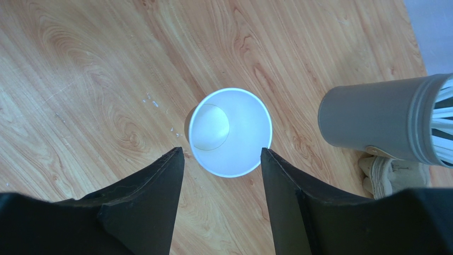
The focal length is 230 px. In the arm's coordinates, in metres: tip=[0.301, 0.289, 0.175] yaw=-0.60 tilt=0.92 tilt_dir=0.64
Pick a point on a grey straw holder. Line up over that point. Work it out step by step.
Grey straw holder: at (377, 119)
Going straight down, the gripper lands at: (177, 136)
Offset right in the image ≈ 0.231 m
Offset up in the image ≈ 0.020 m
Image right, in the arm's axes = (cos(yaw), sin(yaw)) = (cos(-0.60), sin(-0.60)) = (0.825, -0.565)
Image up, in the arm's axes = (-sin(yaw), cos(yaw)) = (0.565, 0.825)
Move = offset right × image right + offset up × image up = 0.231 × (0.825, -0.565) + 0.020 × (0.565, 0.825) = (0.202, -0.114) m
Goal = tip + move = (0.301, 0.289) + (0.202, -0.114) = (0.503, 0.175) m
Length of the move = √(0.202² + (-0.114)²) = 0.232 m
Already lined up (within 0.02 m)? 0.232 ≥ 0.02, so no
